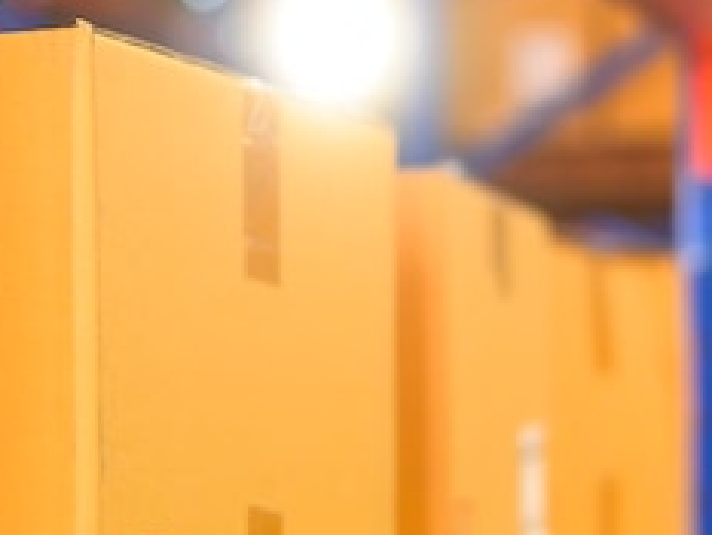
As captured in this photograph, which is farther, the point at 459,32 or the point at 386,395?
the point at 459,32

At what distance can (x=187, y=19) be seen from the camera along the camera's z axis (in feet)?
10.4

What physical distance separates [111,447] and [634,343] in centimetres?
147

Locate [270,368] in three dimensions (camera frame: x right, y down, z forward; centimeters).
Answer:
(-5, 6, 137)

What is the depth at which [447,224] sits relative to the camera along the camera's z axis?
1817mm

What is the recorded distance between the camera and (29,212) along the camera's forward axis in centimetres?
114

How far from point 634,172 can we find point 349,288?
273 centimetres

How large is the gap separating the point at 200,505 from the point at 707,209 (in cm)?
157

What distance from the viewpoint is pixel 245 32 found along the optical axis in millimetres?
3385

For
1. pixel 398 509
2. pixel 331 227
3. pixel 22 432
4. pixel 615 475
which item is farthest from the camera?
pixel 615 475

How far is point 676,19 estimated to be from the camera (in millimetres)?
2493

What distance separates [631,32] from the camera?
12.6ft

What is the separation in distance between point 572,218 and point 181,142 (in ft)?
12.6

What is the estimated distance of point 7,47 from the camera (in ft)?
3.79

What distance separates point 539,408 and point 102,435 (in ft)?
3.30

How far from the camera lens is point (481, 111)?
401 centimetres

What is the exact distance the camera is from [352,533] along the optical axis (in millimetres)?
1504

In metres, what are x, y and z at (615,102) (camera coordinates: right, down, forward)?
(0.44, -0.28, 3.87)

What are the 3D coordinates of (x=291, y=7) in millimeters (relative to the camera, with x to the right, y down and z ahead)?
(-96, -390, 3487)

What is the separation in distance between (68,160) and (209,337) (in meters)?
0.17

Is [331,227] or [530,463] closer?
[331,227]

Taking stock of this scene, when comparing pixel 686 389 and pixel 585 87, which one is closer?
pixel 686 389

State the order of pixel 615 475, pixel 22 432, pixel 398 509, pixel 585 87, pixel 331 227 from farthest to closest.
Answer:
1. pixel 585 87
2. pixel 615 475
3. pixel 398 509
4. pixel 331 227
5. pixel 22 432
